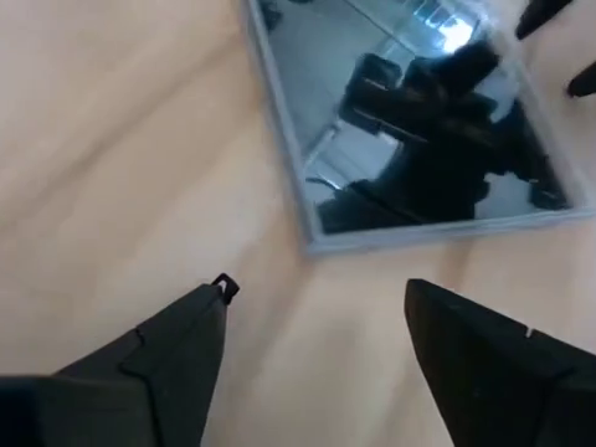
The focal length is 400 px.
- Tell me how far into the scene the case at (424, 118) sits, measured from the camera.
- 167 mm
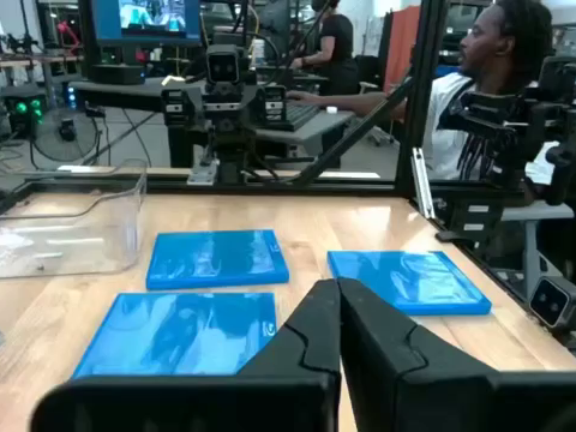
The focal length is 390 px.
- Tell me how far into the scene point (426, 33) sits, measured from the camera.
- 706 mm
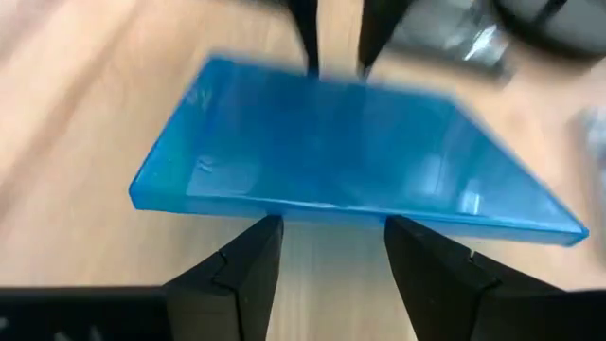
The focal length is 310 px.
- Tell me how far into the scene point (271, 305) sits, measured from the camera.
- 89 mm
